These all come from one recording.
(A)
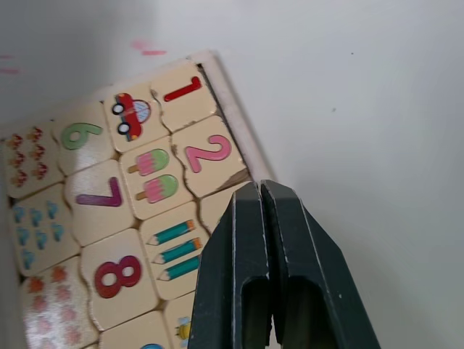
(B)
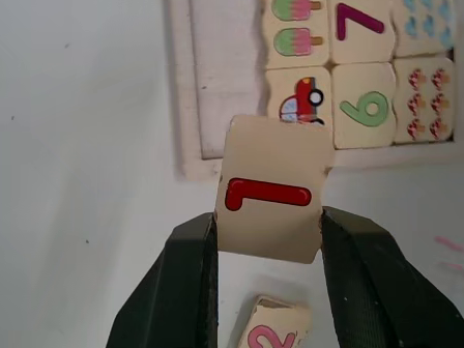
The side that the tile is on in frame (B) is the right.
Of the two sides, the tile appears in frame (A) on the left.
